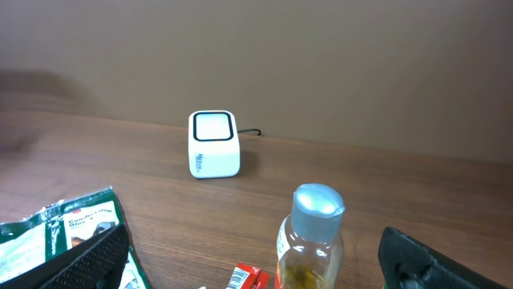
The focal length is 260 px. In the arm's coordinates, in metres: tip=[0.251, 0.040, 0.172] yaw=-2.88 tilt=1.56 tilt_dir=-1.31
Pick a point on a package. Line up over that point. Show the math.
Package: at (36, 239)
Going straight down, the gripper lands: below the image
Gap right in the image: about -0.257 m
Gap up in the image: about 0.160 m
Image right, in the arm's axes = (cos(yaw), sin(yaw)) = (cos(-2.88), sin(-2.88)) = (-0.966, -0.259)
Image up, in the arm's axes = (-sin(yaw), cos(yaw)) = (0.259, -0.966)
Move = gap right * image right + gap up * image up = -0.257 * (-0.966, -0.259) + 0.160 * (0.259, -0.966) = (0.290, -0.088) m
Target = tip + move = (0.251, 0.040) + (0.290, -0.088) = (0.541, -0.048) m
Distance to move = sqrt(0.290^2 + (-0.088)^2) = 0.303 m
Lined up before the move (within 0.02 m)? 0.303 >= 0.02, so no
